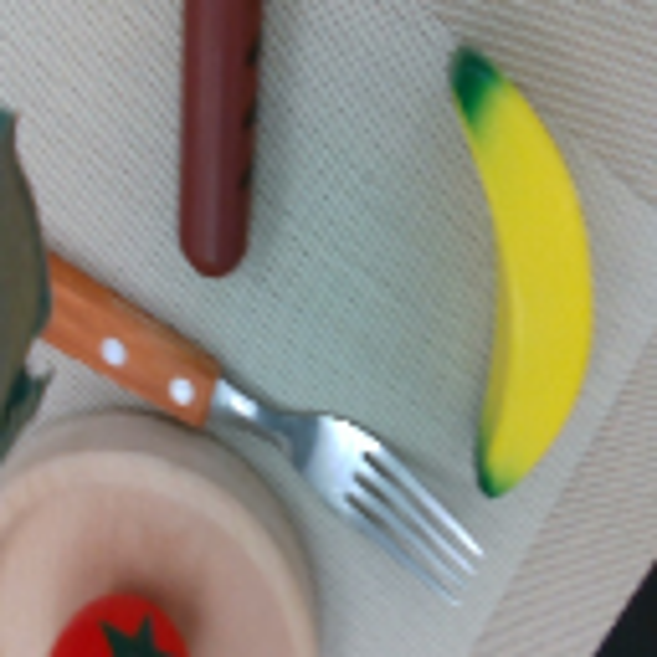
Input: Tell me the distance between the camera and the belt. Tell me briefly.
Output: I can't tell, because I don't see any belt.
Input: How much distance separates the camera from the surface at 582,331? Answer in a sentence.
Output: In this image, the depth of the surface at 582,331 is roughly 16.9 centimetres.
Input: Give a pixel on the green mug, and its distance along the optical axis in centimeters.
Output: I can't find the green mug in this picture.
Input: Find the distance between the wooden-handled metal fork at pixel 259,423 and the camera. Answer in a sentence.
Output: From where the picture was taken, the wooden-handled metal fork at pixel 259,423 is about 19.5 centimetres away.
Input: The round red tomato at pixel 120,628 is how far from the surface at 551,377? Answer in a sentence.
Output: The round red tomato at pixel 120,628 lies at a distance from the surface at 551,377 of about 13.5 centimetres.
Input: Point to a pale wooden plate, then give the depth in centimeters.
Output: 156,526, 19.2 centimetres
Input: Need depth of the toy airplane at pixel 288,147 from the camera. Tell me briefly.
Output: The camera can't see the toy airplane from here.
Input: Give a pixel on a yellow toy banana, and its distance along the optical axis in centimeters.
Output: 531,269, 16.5 centimetres
